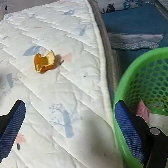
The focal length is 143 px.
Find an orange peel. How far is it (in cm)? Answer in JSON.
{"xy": [44, 61], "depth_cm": 28.5}
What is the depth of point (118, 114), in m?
0.107
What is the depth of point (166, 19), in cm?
85.2
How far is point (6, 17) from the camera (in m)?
0.560
